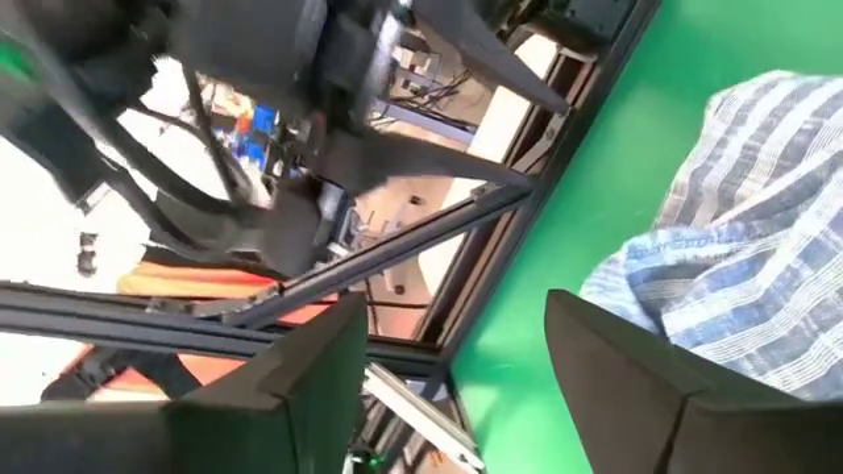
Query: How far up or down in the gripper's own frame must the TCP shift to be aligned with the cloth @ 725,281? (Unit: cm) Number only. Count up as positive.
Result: -2.2
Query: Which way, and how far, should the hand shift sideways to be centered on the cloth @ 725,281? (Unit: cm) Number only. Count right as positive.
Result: 11.4
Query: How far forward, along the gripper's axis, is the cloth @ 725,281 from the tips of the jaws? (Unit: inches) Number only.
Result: 2.5
